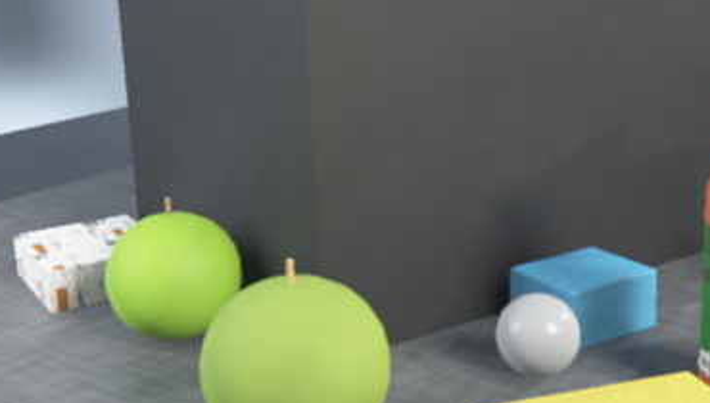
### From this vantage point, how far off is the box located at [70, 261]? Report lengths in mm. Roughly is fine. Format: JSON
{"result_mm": 609}

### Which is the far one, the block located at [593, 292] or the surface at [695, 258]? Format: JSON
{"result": "surface at [695, 258]"}

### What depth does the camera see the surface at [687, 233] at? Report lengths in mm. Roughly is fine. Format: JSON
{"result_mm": 650}

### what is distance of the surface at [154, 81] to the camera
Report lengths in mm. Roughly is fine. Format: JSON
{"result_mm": 653}

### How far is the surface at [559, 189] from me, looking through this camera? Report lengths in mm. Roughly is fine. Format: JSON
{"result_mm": 582}

